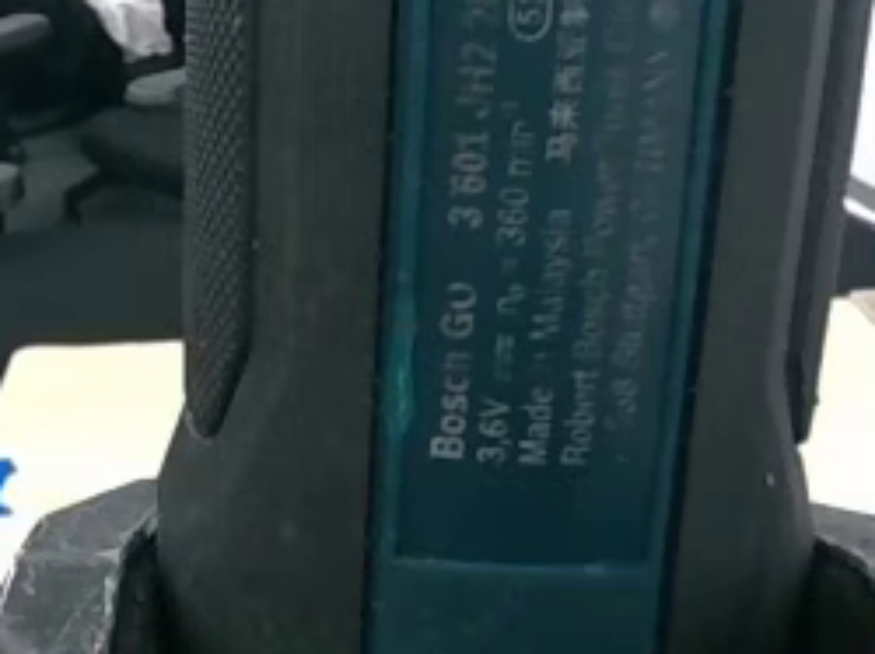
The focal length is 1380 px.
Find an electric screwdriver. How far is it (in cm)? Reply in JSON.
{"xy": [519, 82], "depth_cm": 6.1}
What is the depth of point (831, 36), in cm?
6.3
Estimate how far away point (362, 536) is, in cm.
6.7
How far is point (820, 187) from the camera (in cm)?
6.5
